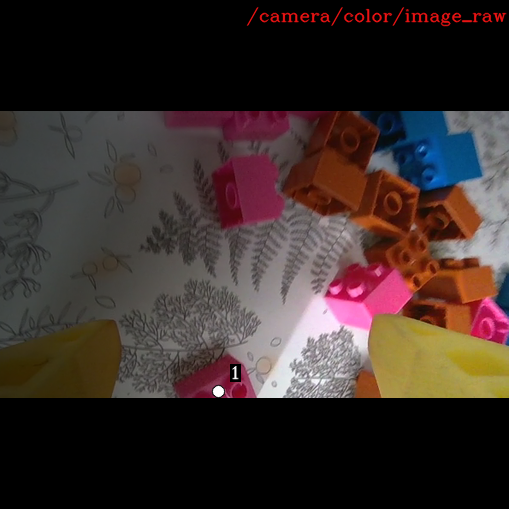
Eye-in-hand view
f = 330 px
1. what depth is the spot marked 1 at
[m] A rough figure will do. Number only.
0.15
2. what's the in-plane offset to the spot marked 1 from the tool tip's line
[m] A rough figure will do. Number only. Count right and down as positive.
-0.01, 0.07
